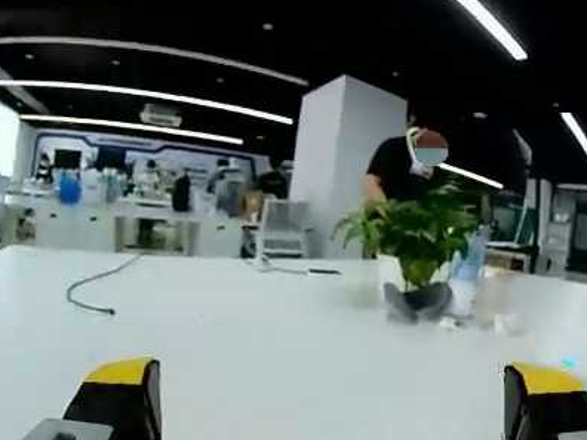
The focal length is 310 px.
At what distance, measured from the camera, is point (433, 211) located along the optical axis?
0.74m

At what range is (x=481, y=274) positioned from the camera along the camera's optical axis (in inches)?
24.40

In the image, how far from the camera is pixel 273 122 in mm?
5165

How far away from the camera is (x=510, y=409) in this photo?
0.243 feet

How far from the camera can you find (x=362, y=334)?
1.901ft

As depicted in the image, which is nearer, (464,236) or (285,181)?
(464,236)

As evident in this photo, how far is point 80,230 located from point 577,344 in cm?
293.1

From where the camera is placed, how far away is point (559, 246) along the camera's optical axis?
390.0 centimetres

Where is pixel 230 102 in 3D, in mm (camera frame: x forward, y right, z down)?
(4775, -1064, -1873)

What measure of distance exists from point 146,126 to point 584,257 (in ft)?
25.41

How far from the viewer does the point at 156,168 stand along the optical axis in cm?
479.8

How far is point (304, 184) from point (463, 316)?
3216mm

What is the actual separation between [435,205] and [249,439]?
2.258 feet

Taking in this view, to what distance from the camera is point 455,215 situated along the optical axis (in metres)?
0.72

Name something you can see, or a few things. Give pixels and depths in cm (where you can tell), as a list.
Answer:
- standing person [408, 168]
- loose black cable [86, 280]
- table [277, 347]: 50.4 cm
- potted plant [418, 236]: 70.8 cm

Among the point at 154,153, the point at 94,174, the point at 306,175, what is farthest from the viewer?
the point at 154,153

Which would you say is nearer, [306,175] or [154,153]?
[306,175]

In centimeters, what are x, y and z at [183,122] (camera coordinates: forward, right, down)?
(485.5, -189.0, -160.1)
